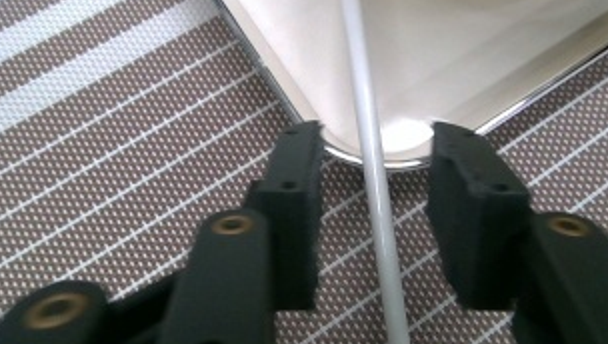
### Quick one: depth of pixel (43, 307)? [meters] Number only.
0.062

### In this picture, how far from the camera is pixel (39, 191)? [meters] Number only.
0.134

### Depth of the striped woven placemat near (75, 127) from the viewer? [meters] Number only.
0.139

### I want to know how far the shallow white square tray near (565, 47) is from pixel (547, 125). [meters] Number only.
0.026

